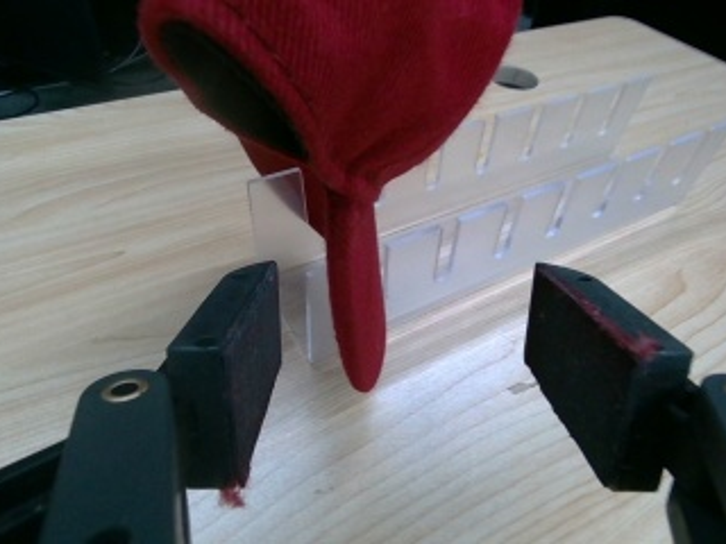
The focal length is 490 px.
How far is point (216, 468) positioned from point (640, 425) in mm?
65

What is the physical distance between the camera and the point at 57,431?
222 millimetres

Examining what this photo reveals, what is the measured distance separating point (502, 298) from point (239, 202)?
191 mm

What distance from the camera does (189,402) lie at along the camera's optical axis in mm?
73

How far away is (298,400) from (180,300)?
9.6 centimetres

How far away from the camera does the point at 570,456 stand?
9.33 inches

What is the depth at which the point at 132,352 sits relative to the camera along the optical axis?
0.848 feet

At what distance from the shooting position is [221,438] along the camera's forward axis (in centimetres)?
7.5

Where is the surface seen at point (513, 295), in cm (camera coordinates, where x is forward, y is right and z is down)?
(30.8, 9.4, 1.5)

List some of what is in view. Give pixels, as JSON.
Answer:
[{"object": "slotted acrylic rack", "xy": [547, 182]}]

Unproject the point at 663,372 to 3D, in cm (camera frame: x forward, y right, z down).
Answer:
(7.2, 4.4, 1.5)

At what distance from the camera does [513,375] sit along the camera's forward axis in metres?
0.273

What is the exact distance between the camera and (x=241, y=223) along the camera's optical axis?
33.5 cm

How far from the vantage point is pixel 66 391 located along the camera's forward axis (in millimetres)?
237
